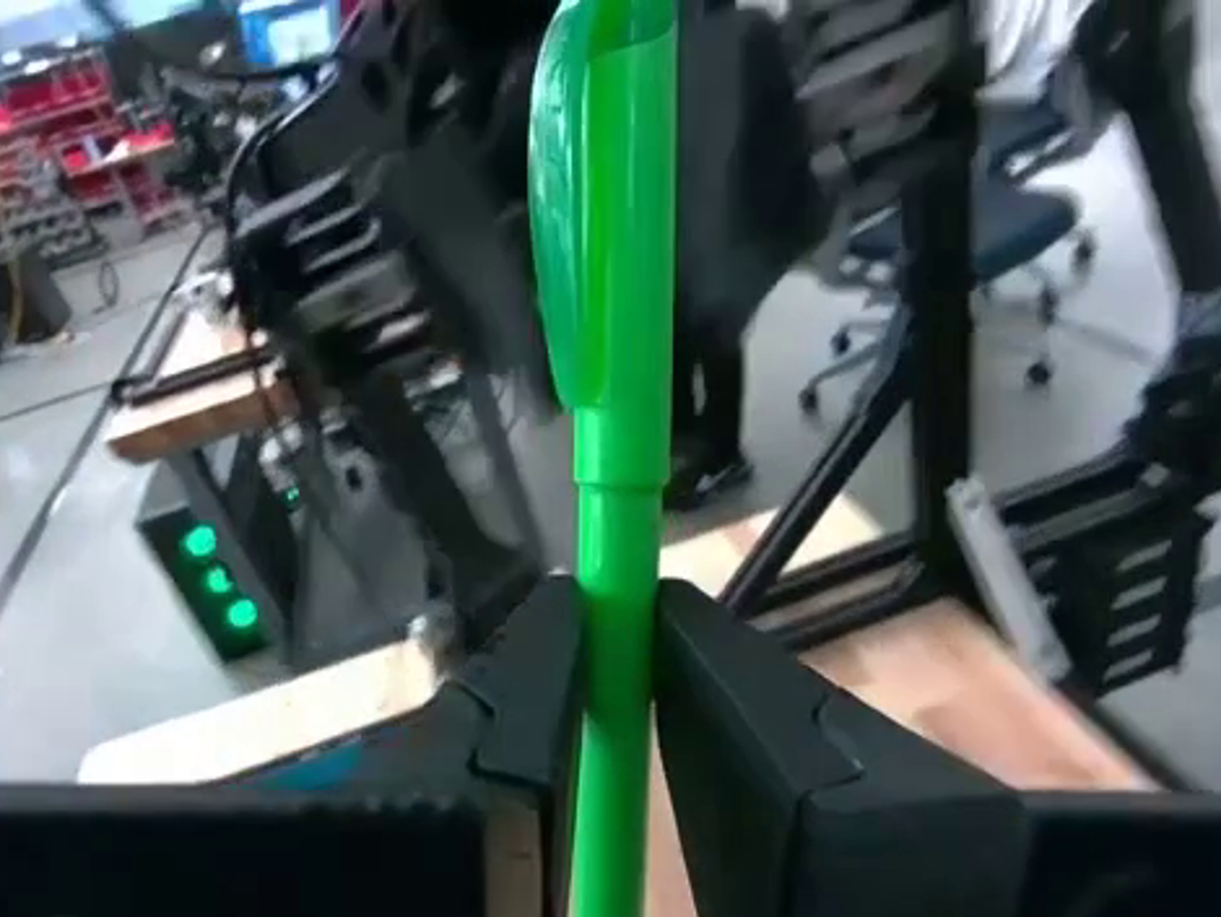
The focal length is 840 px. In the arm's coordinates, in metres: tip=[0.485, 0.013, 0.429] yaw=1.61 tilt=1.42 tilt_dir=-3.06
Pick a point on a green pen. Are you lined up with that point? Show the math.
Green pen: at (604, 92)
Spot straight below the gripper: (631, 621)
Offset right in the picture ~ 0.012 m, after correcting for the viewing angle (in raw pixels, the point is left of the landing spot)
Offset up in the picture ~ 0.009 m
Picture right, in the arm's axes = (cos(yaw), sin(yaw)) = (cos(1.61), sin(1.61)) = (-0.039, 0.999)
Picture up, in the arm's axes = (-sin(yaw), cos(yaw)) = (-0.999, -0.039)
Move = offset right * picture right + offset up * picture up = 0.012 * (-0.039, 0.999) + 0.009 * (-0.999, -0.039) = (-0.009, 0.012) m
Target = tip + move = (0.485, 0.013) + (-0.009, 0.012) = (0.476, 0.025) m
Length of the move = sqrt((-0.009)**2 + 0.012**2) = 0.015 m
Lined up (within 0.02 m)? 0.015 < 0.02, so yes
